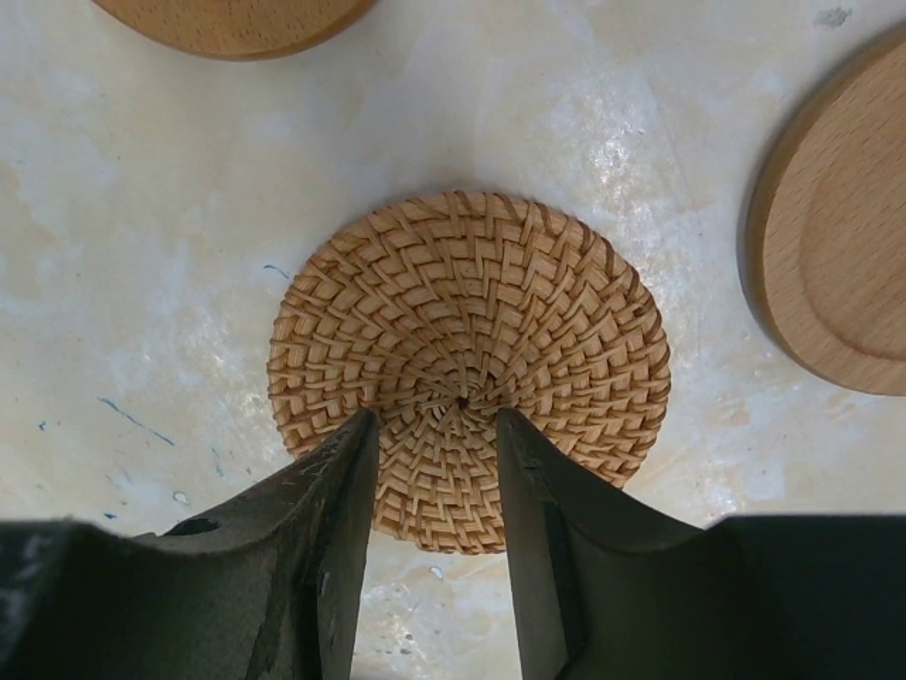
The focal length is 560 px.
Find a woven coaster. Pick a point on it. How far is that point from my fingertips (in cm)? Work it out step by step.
Where the fingertips would meet: pixel (438, 420), depth: about 14.9 cm
Woven coaster: pixel (467, 296), depth: about 13.9 cm
Forward = object depth - fingertip depth = 13.9 - 14.9 = -1.0 cm
Right of the fingertips: about 0.7 cm
Down from the fingertips: about -3.2 cm
Distance = sqrt(forward^2 + right^2 + down^2) = sqrt((-1.0)^2 + 0.7^2 + (-3.2)^2) = 3.4 cm
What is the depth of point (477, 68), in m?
0.123
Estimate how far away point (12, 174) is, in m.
0.134
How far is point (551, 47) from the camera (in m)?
0.121
